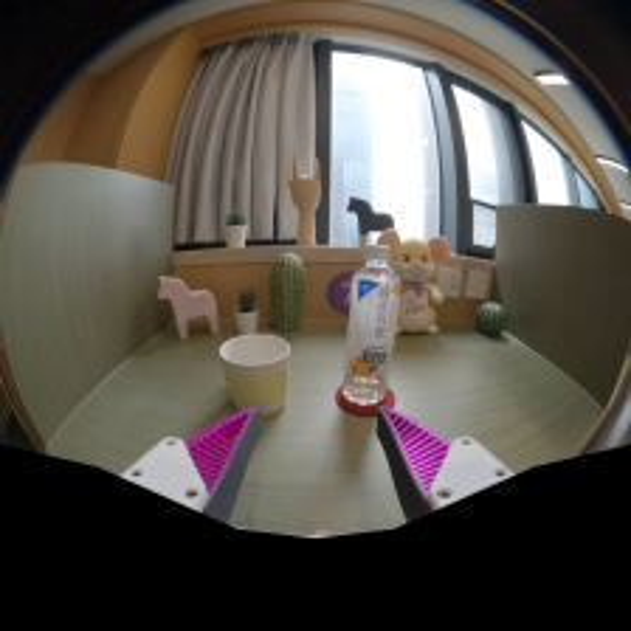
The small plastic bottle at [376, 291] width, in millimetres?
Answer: 52 millimetres
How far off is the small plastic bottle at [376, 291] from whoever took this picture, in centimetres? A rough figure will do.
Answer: 28 centimetres
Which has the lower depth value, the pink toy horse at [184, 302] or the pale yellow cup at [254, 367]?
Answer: the pale yellow cup
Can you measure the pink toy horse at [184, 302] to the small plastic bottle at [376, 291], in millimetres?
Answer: 443 millimetres
